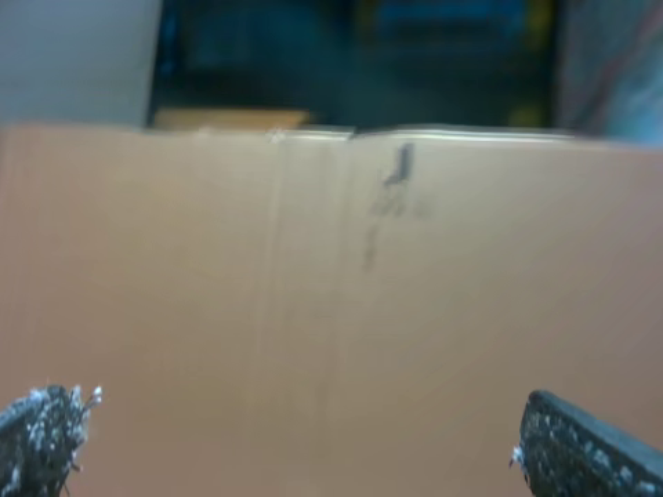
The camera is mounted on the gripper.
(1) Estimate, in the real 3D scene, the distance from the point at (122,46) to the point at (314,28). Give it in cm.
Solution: 128.8
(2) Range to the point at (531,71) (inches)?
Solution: 96.3
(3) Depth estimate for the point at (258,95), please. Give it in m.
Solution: 2.732
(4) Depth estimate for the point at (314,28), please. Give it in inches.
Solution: 106.1
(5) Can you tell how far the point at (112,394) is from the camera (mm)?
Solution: 884
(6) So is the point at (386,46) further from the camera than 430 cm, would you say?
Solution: no
